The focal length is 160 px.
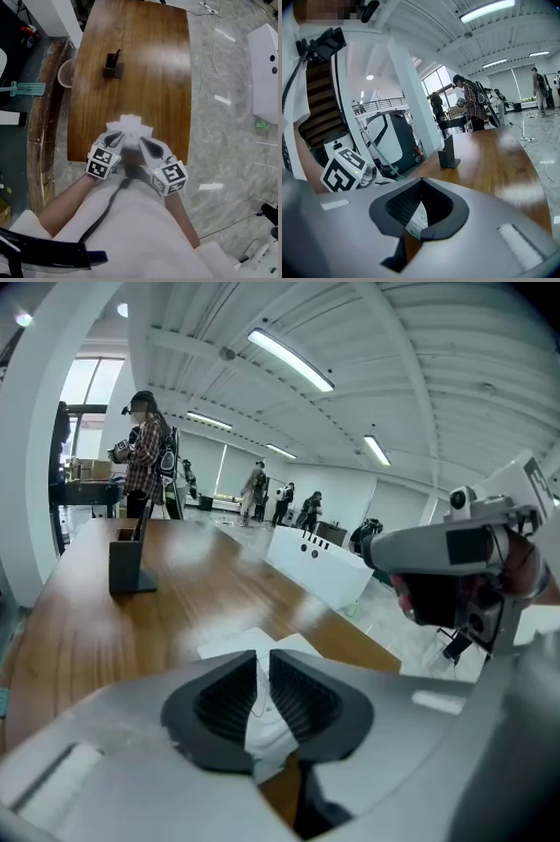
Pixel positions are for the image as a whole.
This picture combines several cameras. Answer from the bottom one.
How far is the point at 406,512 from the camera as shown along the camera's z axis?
378.3 centimetres

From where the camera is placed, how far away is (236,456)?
472.7 centimetres

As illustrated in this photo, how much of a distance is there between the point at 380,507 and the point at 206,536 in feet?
16.160

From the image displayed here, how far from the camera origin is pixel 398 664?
287mm

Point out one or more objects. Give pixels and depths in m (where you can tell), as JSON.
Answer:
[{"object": "white wipe", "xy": [266, 725]}, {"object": "table", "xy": [198, 593], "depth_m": 0.297}, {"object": "pack", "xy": [259, 640], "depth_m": 0.194}]

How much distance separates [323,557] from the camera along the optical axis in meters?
2.076

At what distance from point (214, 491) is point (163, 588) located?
18.083 ft

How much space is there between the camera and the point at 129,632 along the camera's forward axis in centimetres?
16.3

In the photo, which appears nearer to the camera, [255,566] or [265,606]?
[265,606]

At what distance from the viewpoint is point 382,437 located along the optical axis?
259.4cm

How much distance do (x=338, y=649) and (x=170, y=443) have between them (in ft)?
5.125

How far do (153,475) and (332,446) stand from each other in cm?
436.2

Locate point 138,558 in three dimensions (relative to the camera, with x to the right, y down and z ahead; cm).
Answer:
(-23.0, -0.6, 21.3)

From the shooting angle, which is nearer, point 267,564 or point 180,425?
point 267,564

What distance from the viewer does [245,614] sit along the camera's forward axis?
0.973 feet

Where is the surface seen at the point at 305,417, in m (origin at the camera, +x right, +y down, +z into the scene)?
(0.609, -2.926, 2.770)

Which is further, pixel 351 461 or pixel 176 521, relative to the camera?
pixel 351 461

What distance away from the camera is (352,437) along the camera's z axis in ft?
10.060
